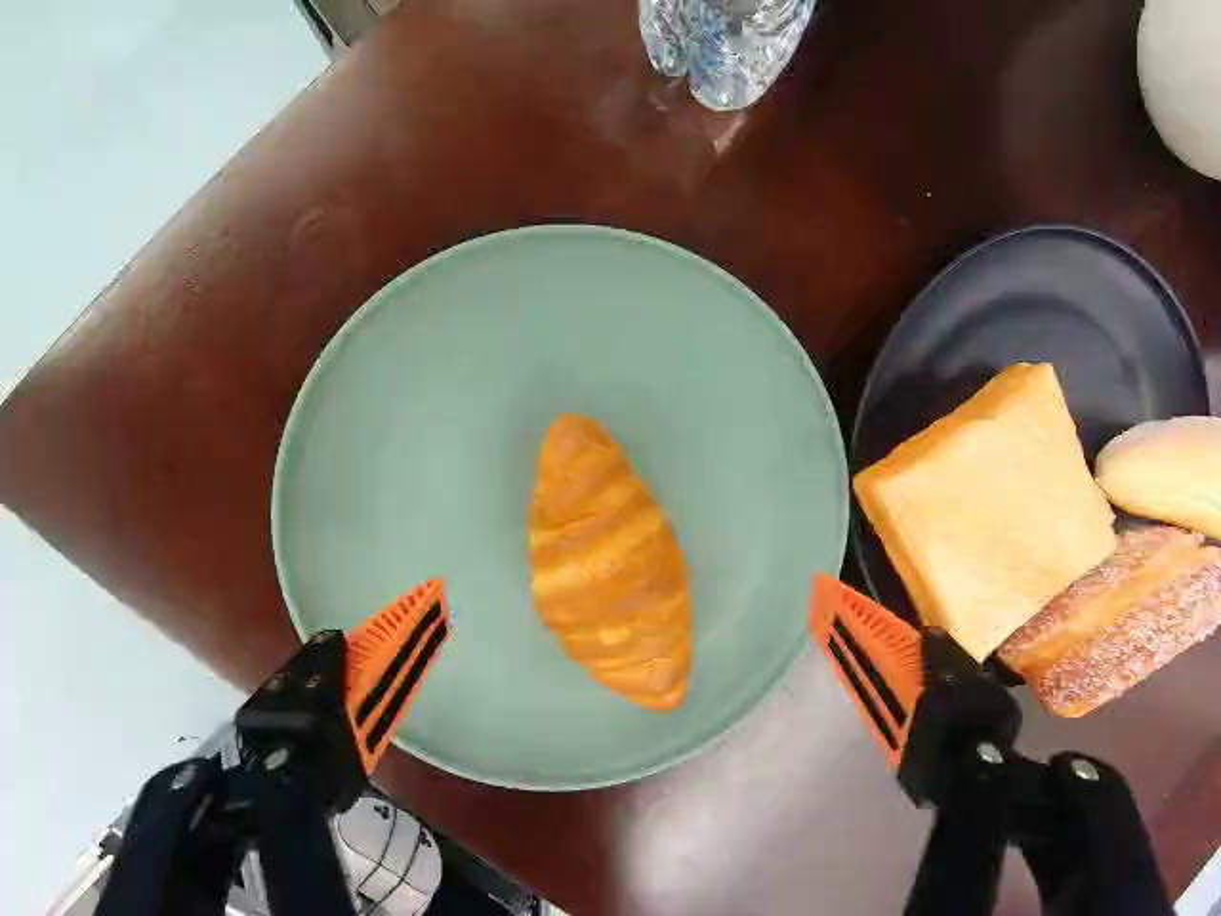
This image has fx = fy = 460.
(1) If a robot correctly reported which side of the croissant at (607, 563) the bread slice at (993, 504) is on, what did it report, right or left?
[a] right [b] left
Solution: a
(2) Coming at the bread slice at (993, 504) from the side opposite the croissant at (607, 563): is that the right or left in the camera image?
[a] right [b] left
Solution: a
